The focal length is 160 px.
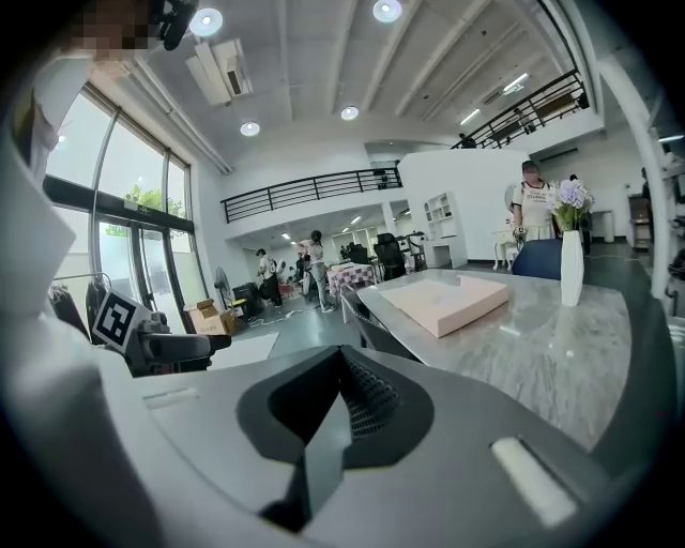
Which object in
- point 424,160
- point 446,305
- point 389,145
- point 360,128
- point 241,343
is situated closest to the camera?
point 446,305

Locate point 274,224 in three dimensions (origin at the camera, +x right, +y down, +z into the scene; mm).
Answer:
(-2108, -1315, 4626)

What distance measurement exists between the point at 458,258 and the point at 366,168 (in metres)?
4.20

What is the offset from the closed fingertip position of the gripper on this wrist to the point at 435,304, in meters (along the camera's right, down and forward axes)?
(0.354, 0.089, 0.450)

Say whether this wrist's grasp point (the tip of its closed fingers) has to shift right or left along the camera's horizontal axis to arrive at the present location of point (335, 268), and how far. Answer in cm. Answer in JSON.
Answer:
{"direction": "left", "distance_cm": 12.1}

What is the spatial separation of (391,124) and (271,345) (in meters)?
8.04

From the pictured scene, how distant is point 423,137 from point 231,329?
30.219ft

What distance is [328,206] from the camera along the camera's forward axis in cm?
486.2

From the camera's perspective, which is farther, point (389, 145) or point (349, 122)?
point (389, 145)

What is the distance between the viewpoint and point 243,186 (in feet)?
14.64

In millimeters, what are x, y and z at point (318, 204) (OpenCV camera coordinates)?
(-783, -1941, 4810)

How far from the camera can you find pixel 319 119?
4.63 meters

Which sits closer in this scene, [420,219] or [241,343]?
[241,343]

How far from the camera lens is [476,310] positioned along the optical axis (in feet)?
1.27

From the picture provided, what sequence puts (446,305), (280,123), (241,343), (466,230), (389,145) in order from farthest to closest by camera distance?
(389,145) > (280,123) > (466,230) > (241,343) > (446,305)

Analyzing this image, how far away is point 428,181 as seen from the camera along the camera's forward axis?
390.8 centimetres

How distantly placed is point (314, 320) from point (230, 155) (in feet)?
19.95

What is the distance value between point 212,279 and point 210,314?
103.0cm

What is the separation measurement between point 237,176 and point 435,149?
8331 mm

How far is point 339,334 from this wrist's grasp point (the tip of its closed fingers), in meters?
2.09

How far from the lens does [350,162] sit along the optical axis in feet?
16.53

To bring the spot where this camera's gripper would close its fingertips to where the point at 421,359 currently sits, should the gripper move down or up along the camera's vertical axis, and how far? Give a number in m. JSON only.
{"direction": "down", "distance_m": 0.163}

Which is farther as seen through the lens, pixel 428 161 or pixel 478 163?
pixel 428 161

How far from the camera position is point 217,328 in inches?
98.73

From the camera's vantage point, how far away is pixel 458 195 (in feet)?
10.49

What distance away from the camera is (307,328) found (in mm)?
2454

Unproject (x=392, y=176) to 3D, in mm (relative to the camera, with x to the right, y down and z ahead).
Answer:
(1849, -3467, 5530)
